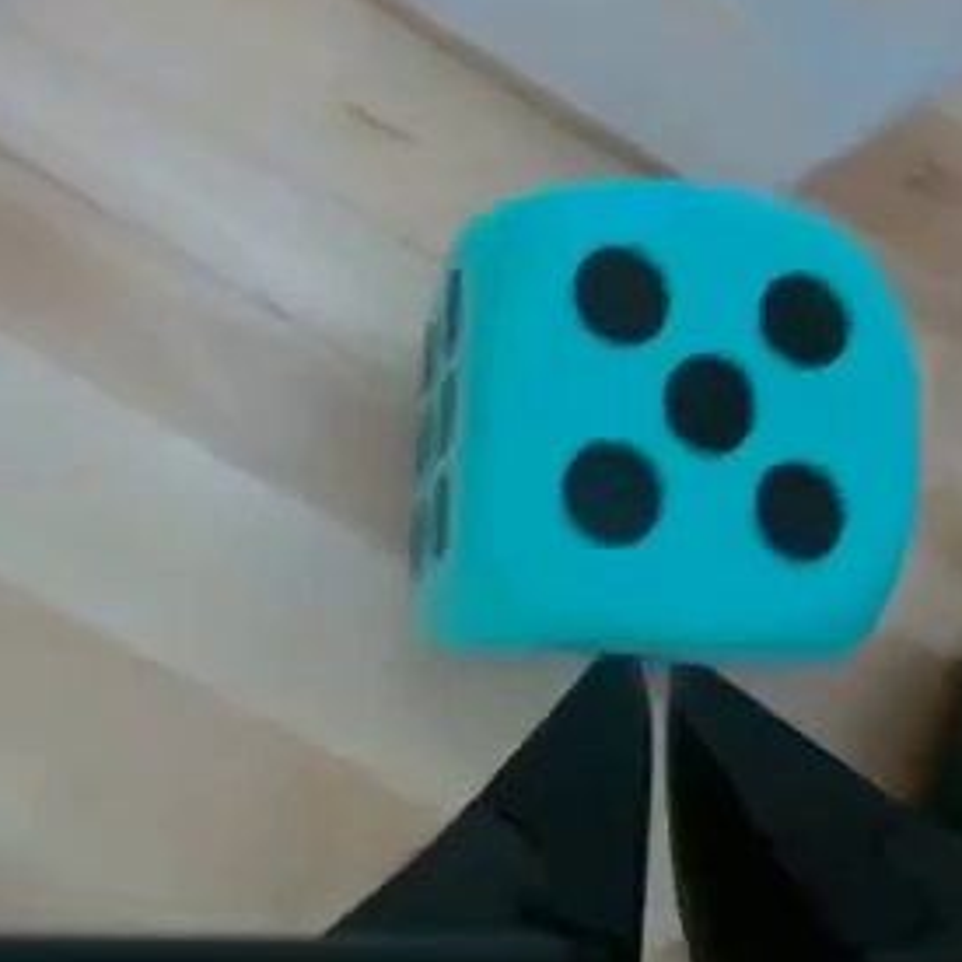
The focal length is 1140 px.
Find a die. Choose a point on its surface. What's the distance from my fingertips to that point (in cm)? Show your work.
Where the fingertips would meet: at (663, 707), depth ≈ 10.9 cm
Die: at (669, 414), depth ≈ 18.5 cm
Ahead = object depth - fingertip depth = 18.5 - 10.9 = 7.6 cm
Right of the fingertips ≈ 0.8 cm
Down from the fingertips ≈ -3.4 cm
Distance = √(ahead² + right² + down²) = √(7.6² + 0.8² + (-3.4)²) = 8.4 cm
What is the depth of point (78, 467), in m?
0.24
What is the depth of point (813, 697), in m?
0.27
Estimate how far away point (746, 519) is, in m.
0.18
